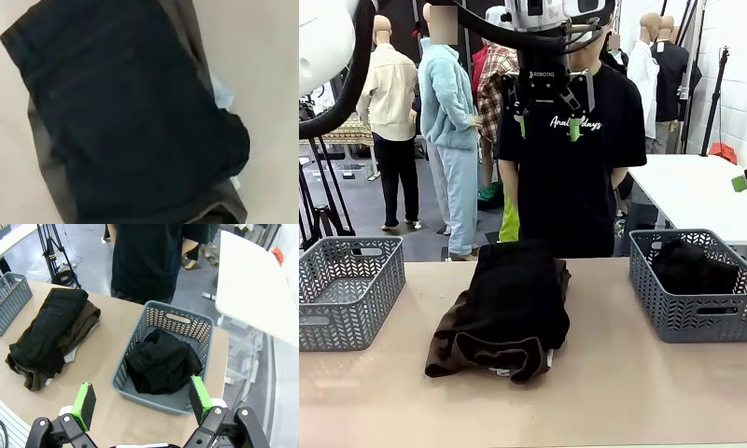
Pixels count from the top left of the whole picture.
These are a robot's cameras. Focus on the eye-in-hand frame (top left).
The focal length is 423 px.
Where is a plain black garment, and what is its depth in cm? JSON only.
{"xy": [126, 103], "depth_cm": 47.4}
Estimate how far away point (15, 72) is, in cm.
57.5
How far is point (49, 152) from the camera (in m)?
0.562
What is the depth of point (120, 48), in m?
0.461
